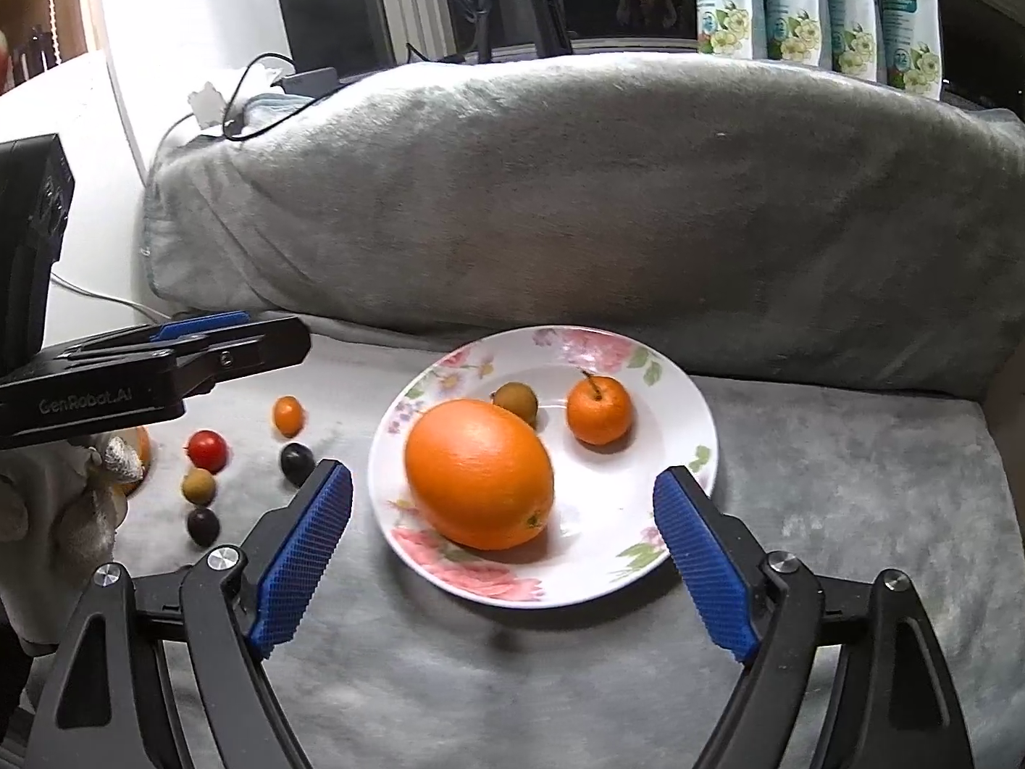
1. Could you tell me how far apart the flowered plate seen at [598, 541] and the orange seen at [478, 469] really are? A rough figure will do. Say it as you would aloud.
Seven centimetres.
2. Estimate the distance between the camera and the flowered plate seen at [598, 541]. A rough figure will do. Say it as you would aloud.
Nineteen centimetres.
3. Check whether the orange seen at [478, 469] measures more than 10 centimetres from side to side. (yes/no)
No.
